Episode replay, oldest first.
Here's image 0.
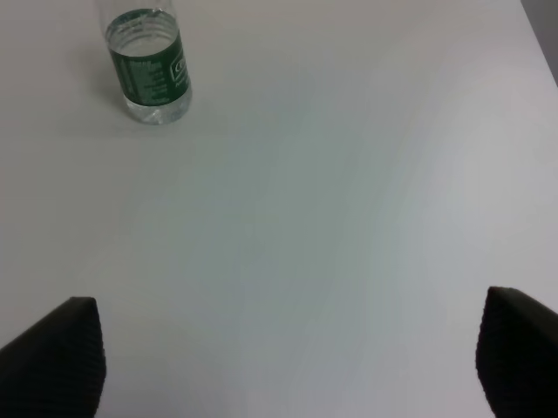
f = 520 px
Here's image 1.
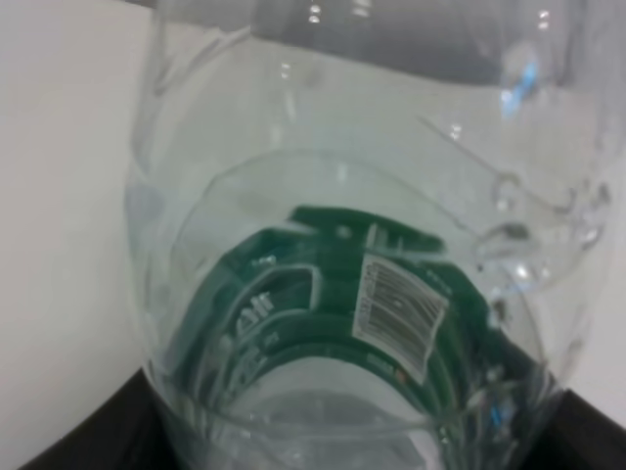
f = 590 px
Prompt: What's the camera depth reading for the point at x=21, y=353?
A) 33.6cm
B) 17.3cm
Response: B

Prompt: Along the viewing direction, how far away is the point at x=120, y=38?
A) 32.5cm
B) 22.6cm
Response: A

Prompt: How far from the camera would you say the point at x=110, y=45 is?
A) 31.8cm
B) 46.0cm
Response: A

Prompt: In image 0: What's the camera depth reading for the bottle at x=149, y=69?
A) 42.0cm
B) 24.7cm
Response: A

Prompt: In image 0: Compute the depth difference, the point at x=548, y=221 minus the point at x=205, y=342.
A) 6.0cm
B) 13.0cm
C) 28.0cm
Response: A

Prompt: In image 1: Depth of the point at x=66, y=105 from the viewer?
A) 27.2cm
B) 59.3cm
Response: A

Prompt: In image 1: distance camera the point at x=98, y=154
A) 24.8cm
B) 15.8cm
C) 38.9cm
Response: A

